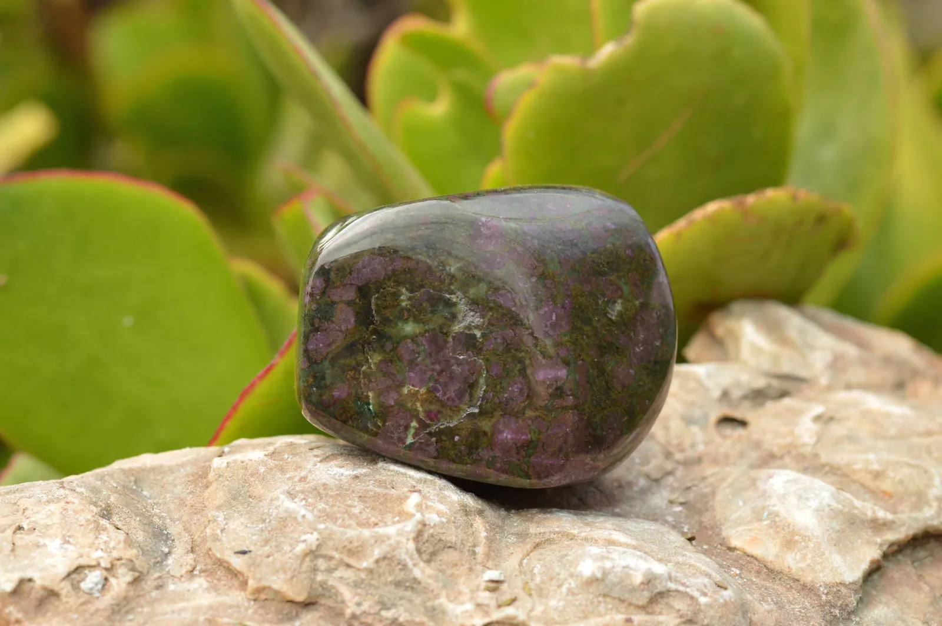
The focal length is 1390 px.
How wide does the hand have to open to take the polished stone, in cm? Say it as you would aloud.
five centimetres
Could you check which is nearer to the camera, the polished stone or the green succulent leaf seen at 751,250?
the polished stone
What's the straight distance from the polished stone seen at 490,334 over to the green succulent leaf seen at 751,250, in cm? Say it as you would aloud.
six centimetres
